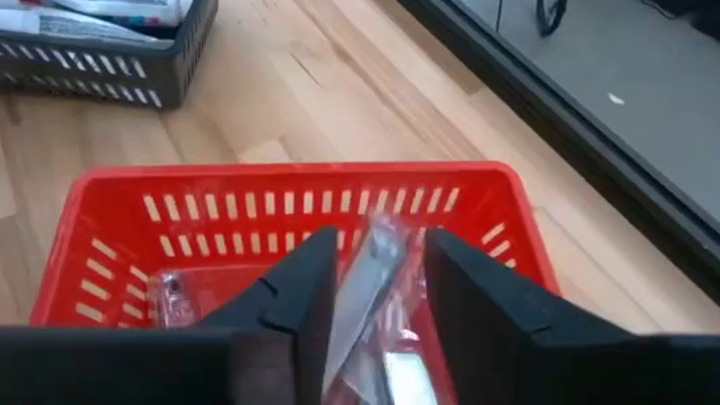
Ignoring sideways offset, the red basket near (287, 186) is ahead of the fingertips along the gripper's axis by 1.8 inches.
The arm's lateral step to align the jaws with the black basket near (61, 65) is 5.5 inches left.
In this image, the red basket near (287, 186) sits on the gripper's left.
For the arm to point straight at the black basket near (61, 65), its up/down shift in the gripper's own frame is 1.2 inches up.
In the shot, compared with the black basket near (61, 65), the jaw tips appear lower.
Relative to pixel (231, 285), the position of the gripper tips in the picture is higher.
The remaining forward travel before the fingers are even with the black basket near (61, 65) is 3.9 inches.
